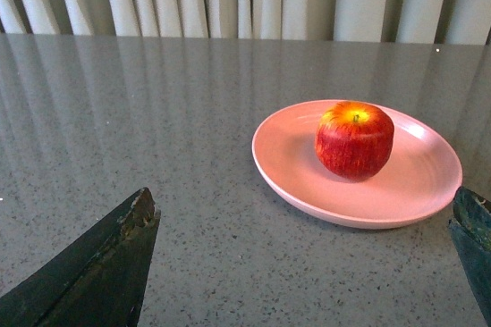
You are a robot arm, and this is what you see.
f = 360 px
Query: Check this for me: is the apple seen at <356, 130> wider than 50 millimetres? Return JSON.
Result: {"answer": true}
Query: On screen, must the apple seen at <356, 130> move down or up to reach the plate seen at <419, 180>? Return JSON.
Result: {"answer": "down"}
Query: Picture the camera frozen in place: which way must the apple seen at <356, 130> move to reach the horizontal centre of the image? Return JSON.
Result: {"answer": "left"}
